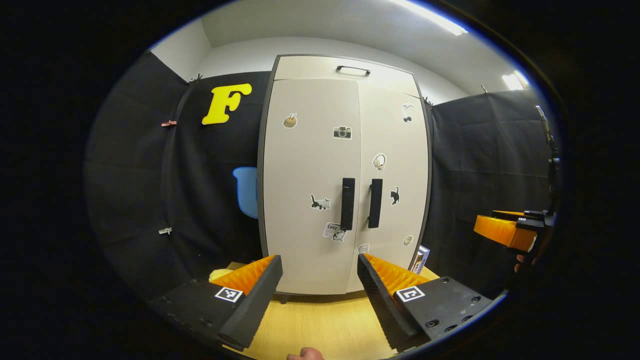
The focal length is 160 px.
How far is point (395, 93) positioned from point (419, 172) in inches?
11.81

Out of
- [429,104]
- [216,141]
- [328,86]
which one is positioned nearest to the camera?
[328,86]

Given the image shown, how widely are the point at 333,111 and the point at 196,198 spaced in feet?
2.902

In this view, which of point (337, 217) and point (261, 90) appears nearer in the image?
point (337, 217)

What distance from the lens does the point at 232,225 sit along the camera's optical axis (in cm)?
80.2

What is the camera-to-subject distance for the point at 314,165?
1.309ft

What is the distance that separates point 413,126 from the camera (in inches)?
16.05

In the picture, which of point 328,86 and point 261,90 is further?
point 261,90

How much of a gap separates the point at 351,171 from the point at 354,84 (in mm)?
304

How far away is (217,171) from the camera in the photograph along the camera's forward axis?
2.523 ft

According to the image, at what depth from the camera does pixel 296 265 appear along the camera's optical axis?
412 mm

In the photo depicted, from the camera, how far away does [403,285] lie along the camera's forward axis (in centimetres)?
7.6

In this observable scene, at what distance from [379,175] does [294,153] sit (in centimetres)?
23.4

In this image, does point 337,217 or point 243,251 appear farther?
point 243,251

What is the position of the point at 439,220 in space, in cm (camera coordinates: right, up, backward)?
(87.0, -32.0, -89.1)

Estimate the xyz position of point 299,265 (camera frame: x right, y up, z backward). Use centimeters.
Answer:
(-6.0, -28.5, -41.3)

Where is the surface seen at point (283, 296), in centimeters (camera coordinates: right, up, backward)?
(-15.2, -55.1, -49.4)

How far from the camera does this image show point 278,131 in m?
0.391

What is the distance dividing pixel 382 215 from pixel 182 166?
3.386ft

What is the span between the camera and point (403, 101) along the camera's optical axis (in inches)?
15.87

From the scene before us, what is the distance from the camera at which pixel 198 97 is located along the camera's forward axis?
0.692 meters

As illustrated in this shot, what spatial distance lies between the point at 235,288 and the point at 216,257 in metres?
1.030

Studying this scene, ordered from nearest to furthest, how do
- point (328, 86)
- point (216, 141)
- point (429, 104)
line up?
point (328, 86) → point (216, 141) → point (429, 104)
